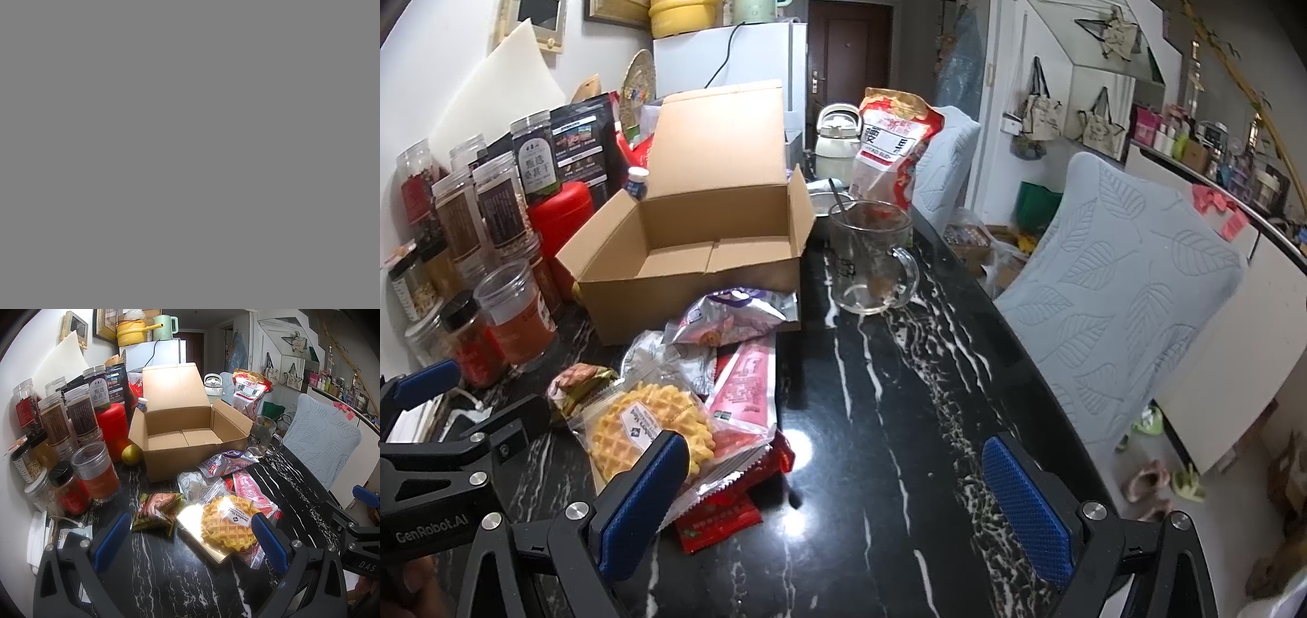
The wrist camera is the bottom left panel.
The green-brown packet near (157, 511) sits 215 millimeters from the camera.
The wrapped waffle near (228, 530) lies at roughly 171 millimeters from the camera.
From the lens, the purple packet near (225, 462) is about 282 millimeters away.
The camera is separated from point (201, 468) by 287 millimeters.
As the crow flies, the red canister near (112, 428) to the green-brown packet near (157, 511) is 241 millimeters.
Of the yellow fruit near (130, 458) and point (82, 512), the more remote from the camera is the yellow fruit near (130, 458).
